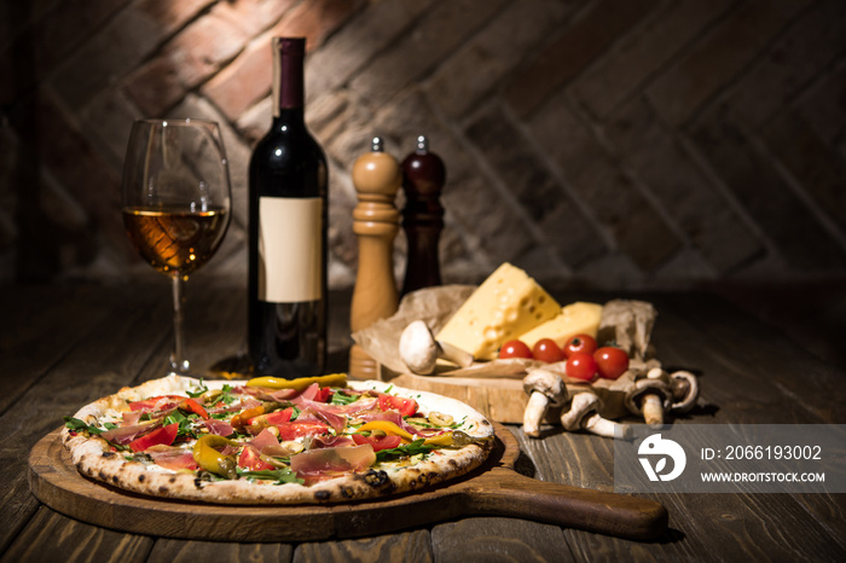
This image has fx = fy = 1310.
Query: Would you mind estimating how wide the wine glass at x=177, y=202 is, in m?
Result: About 0.095 meters
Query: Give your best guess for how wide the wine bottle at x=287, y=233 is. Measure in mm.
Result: About 67 millimeters
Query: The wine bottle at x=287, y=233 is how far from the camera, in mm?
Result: About 1173 millimeters
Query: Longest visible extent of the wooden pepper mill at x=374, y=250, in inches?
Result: About 9.1 inches
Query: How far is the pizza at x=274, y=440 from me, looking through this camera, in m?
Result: About 0.933 meters
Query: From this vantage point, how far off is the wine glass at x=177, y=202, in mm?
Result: About 1149 millimeters
